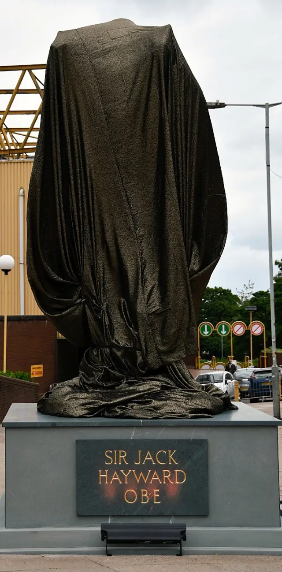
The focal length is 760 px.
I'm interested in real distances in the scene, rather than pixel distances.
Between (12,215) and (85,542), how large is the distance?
72.3 ft

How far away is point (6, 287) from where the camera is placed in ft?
88.9

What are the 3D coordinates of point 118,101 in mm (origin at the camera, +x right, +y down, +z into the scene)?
(-210, -1708, 7043)

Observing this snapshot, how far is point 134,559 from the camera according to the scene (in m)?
5.80

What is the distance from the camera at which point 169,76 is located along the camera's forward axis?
23.4ft

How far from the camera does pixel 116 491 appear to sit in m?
6.21

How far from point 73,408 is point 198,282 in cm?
167

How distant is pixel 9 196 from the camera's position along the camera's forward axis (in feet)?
88.7

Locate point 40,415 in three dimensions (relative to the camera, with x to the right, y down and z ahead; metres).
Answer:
(-0.88, 1.13, 6.67)

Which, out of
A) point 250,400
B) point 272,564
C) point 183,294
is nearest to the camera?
point 272,564

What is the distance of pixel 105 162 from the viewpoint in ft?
23.1

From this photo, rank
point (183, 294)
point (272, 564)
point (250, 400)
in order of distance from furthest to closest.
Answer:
point (250, 400)
point (183, 294)
point (272, 564)

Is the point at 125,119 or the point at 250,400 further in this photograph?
the point at 250,400

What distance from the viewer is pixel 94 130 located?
7.05 metres

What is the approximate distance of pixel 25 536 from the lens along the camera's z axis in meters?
6.10

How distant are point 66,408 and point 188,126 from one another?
2875 millimetres

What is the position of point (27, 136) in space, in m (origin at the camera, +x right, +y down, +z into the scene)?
(-4.39, -5.78, 29.47)

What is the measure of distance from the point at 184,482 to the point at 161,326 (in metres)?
1.43

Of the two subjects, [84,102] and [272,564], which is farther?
[84,102]

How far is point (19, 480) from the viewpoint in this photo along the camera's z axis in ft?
20.4

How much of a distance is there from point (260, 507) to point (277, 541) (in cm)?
29

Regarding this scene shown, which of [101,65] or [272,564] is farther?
[101,65]

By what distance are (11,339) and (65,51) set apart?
1737 centimetres
